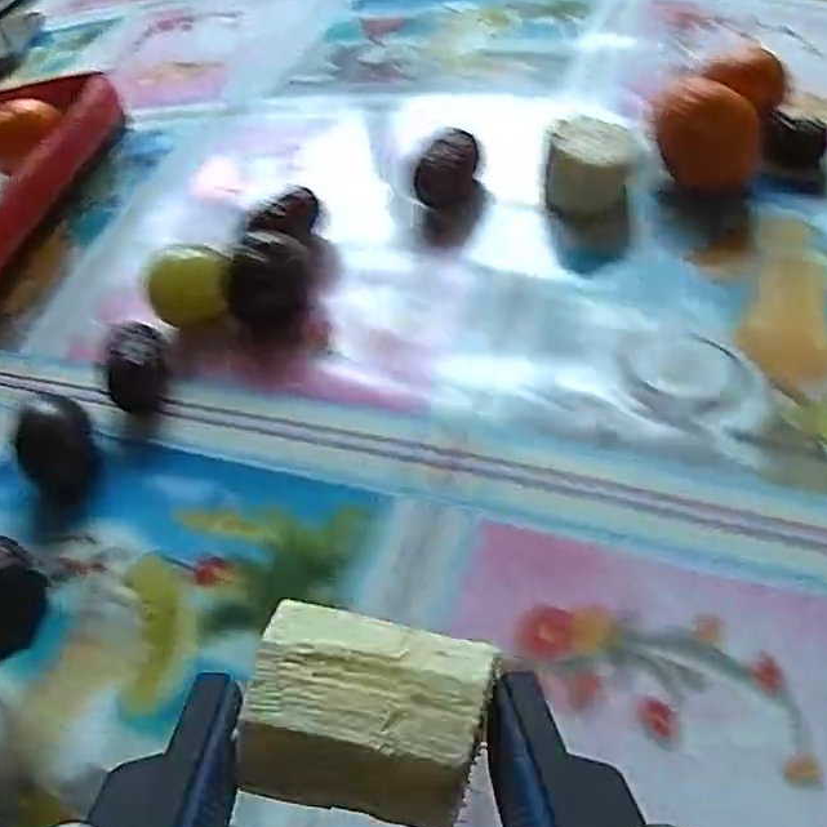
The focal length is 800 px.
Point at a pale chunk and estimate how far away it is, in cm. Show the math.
Location: (365, 716)
Edge pixels: (246, 689), (476, 743)
Span in the image = sqrt((476 - 246)**2 + (743 - 689)**2) = 236 px
Actual span ~ 3.3 cm
Depth = focal length * actual span / span in the image = 800 * 3.3 / 236 = 11.2 cm
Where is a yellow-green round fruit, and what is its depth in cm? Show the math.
Location: (186, 279)
Edge pixels: (187, 245), (187, 327)
Span in the image = 327 - 245 = 82 px
Actual span ~ 2.4 cm
Depth = focal length * actual span / span in the image = 800 * 2.4 / 82 = 23.4 cm
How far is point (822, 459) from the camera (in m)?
0.164
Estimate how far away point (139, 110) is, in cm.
32.7
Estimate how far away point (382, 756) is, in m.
0.104
